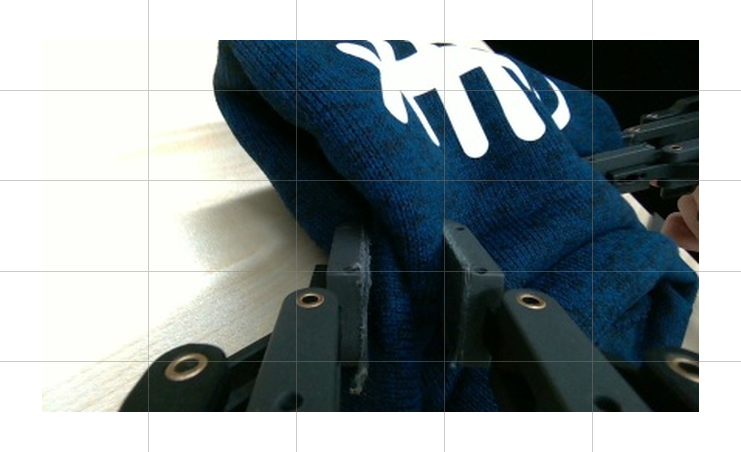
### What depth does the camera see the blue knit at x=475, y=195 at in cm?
12

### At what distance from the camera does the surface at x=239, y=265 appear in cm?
13

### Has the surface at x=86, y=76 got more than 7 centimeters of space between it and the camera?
yep

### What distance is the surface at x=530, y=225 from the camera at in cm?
12

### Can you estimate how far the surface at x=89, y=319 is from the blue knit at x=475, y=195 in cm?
13

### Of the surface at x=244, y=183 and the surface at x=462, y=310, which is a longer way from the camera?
surface at x=244, y=183

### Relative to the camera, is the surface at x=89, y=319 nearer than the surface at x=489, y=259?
nope

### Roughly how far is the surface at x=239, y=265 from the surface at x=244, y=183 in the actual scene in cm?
4

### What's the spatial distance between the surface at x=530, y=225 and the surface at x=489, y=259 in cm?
5

